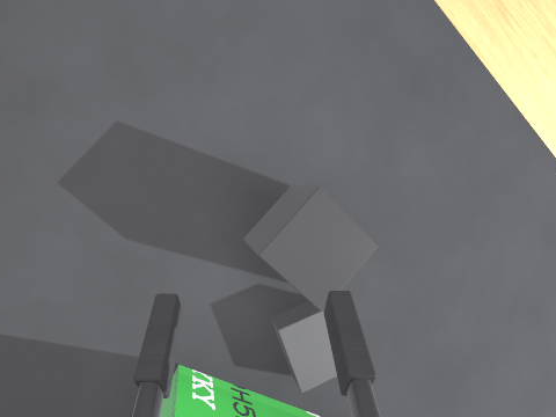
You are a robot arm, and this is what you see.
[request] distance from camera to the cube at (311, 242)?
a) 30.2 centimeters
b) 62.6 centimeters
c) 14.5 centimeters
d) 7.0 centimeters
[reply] c
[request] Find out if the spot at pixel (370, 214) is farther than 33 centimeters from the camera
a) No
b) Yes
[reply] a
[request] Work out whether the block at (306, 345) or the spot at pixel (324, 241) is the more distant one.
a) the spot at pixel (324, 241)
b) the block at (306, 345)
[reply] b
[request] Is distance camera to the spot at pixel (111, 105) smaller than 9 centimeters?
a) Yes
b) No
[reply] b
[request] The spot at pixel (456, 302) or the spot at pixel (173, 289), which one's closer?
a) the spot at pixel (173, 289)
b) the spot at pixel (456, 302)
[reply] a
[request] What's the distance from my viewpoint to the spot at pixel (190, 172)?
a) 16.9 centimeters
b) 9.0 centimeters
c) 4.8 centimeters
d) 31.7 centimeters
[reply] a
